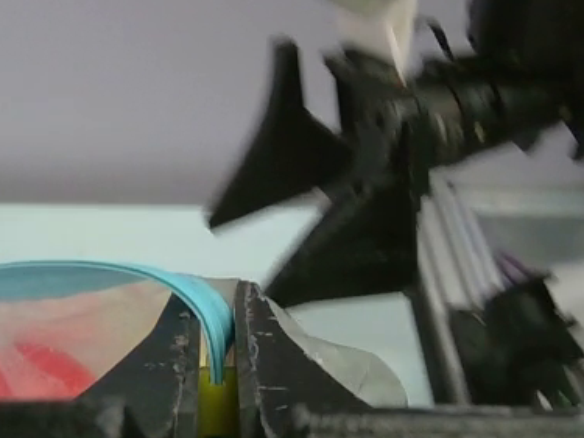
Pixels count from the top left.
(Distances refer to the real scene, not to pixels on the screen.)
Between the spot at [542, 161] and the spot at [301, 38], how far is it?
about 15.3 inches
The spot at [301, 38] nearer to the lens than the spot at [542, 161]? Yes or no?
yes
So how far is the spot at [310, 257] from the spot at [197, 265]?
about 16.5 inches
